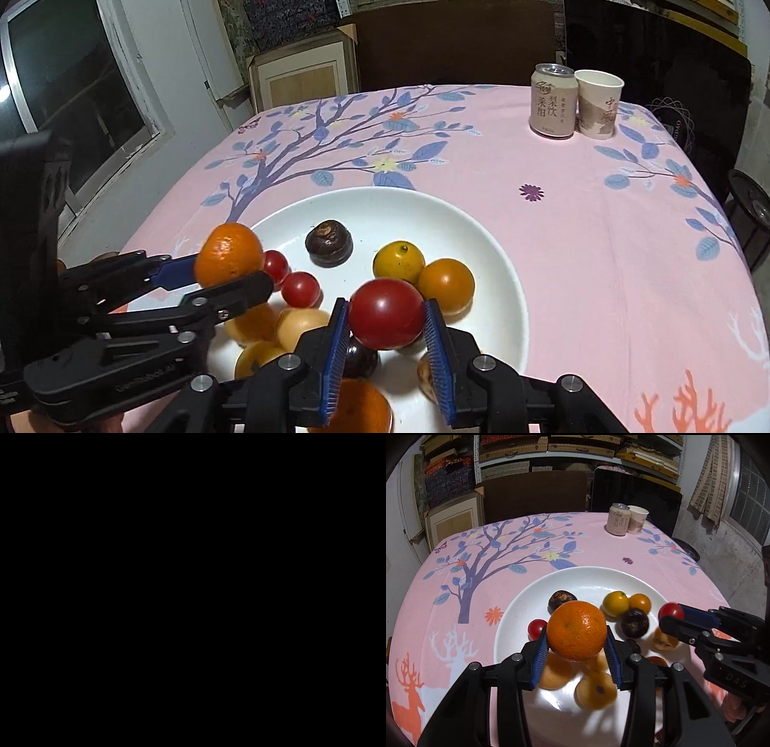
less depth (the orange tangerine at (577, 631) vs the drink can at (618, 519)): orange tangerine
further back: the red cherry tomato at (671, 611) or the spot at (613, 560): spot at (613, 560)
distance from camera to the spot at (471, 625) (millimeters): 187
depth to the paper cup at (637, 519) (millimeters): 383
